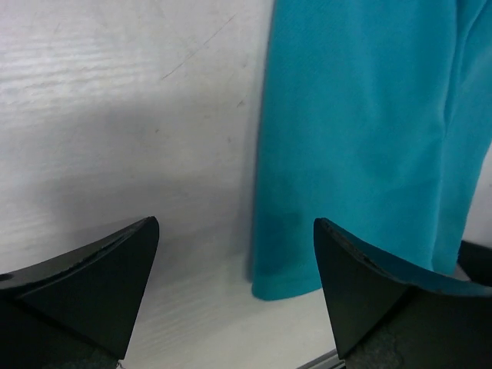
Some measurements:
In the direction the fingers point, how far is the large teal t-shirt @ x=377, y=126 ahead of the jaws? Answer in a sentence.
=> Ignoring sideways offset, the large teal t-shirt is ahead of the fingertips along the gripper's axis by 6.8 centimetres.
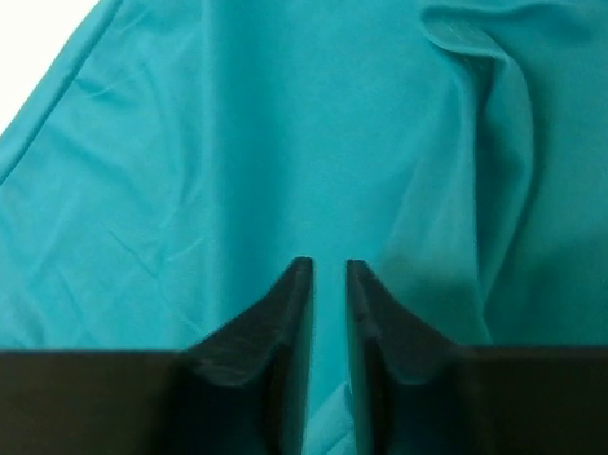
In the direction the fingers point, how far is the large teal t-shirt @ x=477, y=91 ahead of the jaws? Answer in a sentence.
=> Ignoring sideways offset, the large teal t-shirt is ahead of the fingertips along the gripper's axis by 4.3 centimetres.
